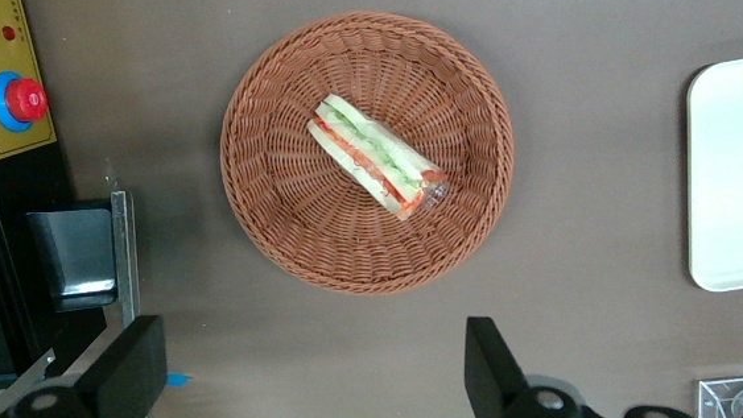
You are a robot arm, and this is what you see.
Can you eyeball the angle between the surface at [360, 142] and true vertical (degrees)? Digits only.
49
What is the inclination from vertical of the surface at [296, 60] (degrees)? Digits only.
30
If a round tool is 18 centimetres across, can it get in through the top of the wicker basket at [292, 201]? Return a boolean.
true
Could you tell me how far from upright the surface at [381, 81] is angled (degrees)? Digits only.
87
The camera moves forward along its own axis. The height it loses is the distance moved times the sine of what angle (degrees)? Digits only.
69
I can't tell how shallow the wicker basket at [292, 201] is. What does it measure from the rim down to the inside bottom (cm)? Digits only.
4
